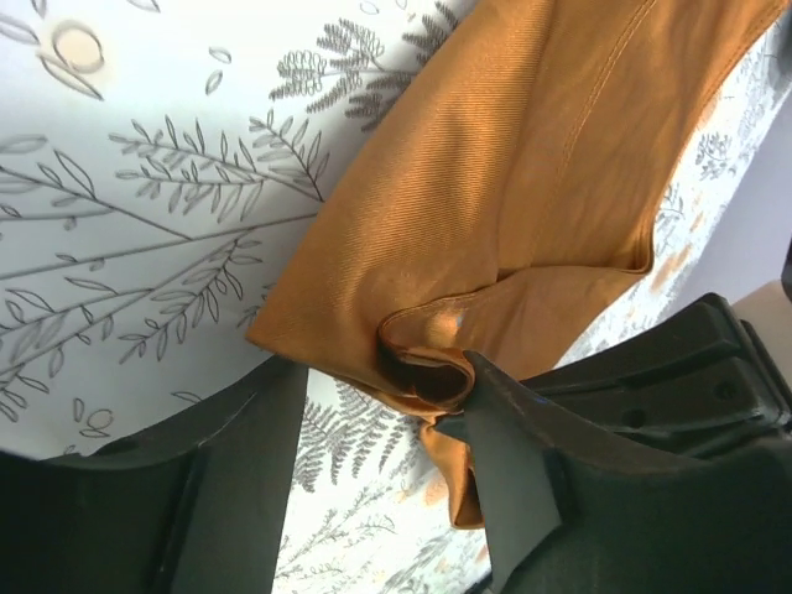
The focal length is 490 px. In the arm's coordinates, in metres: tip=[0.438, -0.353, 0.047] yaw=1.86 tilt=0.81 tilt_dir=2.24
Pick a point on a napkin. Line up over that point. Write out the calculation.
Napkin: at (520, 161)
Where the gripper would land: (368, 351)
Gap right in the picture ≈ 0.086 m
Gap up in the picture ≈ 0.039 m
Picture right, in the arm's axes = (cos(yaw), sin(yaw)) = (cos(1.86), sin(1.86)) = (-0.285, 0.958)
Picture up, in the arm's axes = (-sin(yaw), cos(yaw)) = (-0.958, -0.285)
Move = gap right × picture right + gap up × picture up = 0.086 × (-0.285, 0.958) + 0.039 × (-0.958, -0.285) = (-0.062, 0.071) m
New position = tip + move = (0.438, -0.353) + (-0.062, 0.071) = (0.376, -0.282) m
Length of the move = √((-0.062)² + 0.071²) = 0.094 m
Lined up to begin with (within 0.02 m)? 0.094 ≥ 0.02, so no
